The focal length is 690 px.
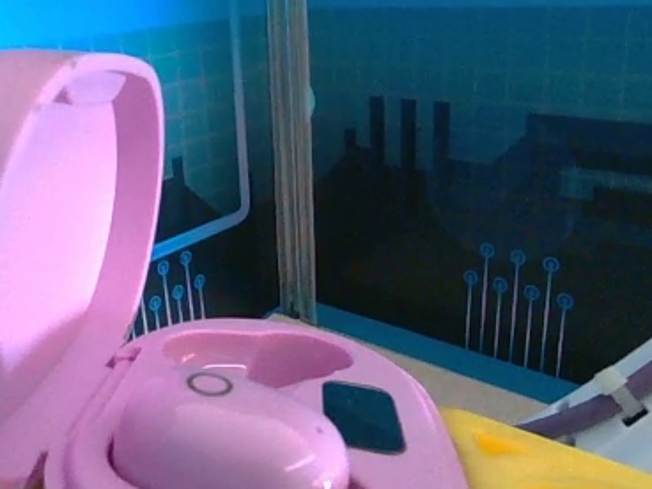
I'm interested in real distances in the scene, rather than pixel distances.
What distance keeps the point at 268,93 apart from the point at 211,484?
0.87m

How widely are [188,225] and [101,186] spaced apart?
2.469 ft

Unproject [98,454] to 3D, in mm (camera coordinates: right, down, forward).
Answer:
(-21, 19, 62)

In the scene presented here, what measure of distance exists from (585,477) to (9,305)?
0.06 metres

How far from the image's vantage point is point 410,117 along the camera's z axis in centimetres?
82.8

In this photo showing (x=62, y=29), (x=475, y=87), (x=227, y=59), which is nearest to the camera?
(x=62, y=29)

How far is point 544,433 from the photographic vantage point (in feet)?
0.78

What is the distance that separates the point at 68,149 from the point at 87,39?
65.1cm

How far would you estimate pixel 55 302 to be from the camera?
3.25 inches

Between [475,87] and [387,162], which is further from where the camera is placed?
[387,162]

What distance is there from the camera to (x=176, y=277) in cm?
82.8

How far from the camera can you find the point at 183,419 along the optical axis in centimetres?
6.1

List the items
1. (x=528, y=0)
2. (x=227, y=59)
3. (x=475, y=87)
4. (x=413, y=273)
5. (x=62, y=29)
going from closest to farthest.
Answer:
(x=62, y=29) < (x=528, y=0) < (x=475, y=87) < (x=227, y=59) < (x=413, y=273)

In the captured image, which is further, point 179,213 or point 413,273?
point 413,273

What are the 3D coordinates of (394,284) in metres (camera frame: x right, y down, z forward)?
(0.087, 0.051, 0.926)

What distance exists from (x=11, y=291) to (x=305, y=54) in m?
0.84

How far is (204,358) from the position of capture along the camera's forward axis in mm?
92

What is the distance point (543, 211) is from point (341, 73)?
0.960 feet

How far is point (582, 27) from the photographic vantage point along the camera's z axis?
687 millimetres

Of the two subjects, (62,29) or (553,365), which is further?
(553,365)

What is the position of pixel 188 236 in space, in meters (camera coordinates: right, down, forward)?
(-0.168, -0.010, 0.831)

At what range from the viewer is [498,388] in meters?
0.80

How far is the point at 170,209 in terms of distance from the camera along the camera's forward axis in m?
0.80
